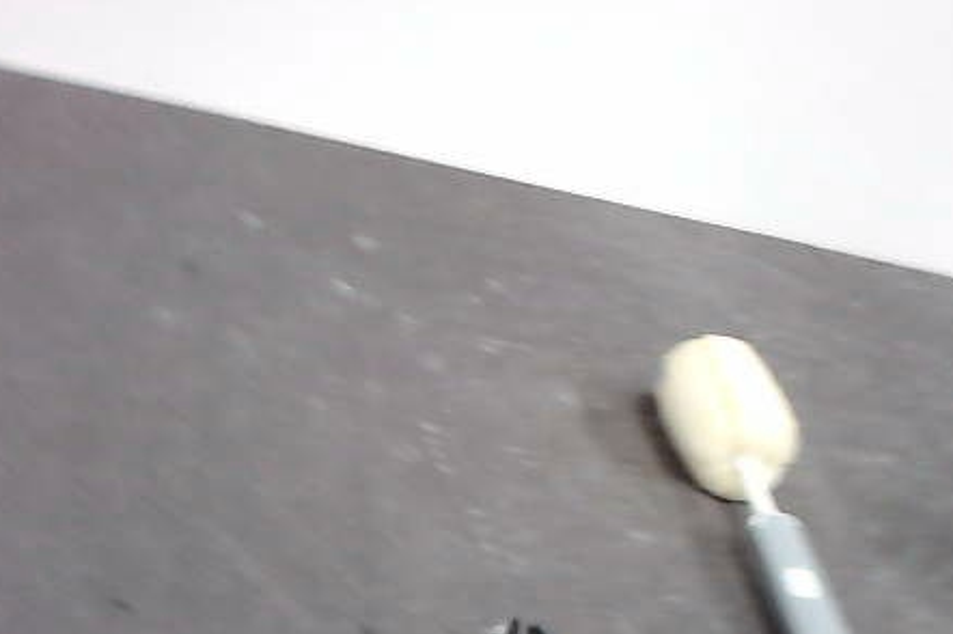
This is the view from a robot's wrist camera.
The camera sees the sponge seen at x=729, y=423 at a depth of 16.8 inches.
To fit around the sponge seen at x=729, y=423, the fingers should spread 2.2 inches.
